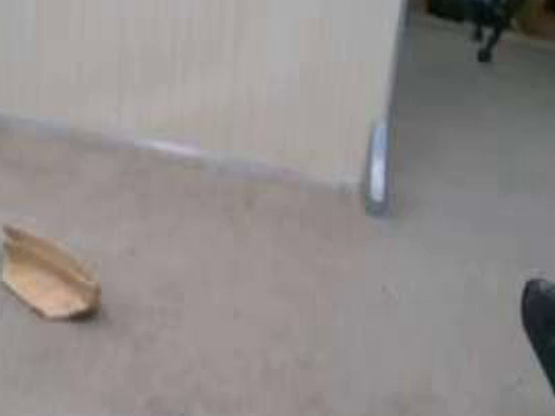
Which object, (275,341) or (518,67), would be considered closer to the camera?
(275,341)

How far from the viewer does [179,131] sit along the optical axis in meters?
1.493

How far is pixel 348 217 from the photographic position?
1.280 m

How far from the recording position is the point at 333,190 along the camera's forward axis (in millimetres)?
1392

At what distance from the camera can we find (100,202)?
1157mm

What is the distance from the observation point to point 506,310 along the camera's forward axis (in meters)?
1.067

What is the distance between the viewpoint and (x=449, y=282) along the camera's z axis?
3.680 ft

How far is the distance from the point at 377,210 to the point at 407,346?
1.410 ft

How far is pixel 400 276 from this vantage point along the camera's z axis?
1096 millimetres

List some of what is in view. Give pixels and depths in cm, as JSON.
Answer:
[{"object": "tan paper bag", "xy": [47, 276], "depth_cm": 90.1}]

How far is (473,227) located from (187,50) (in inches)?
24.82

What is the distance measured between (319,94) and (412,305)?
0.529 metres

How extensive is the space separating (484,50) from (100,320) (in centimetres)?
271.7

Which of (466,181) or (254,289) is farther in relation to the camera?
(466,181)

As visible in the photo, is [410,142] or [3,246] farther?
[410,142]

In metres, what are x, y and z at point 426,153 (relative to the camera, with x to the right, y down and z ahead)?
(0.354, -0.095, 1.737)

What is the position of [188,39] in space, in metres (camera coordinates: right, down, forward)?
(-0.190, -0.265, 1.438)

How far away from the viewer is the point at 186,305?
902mm
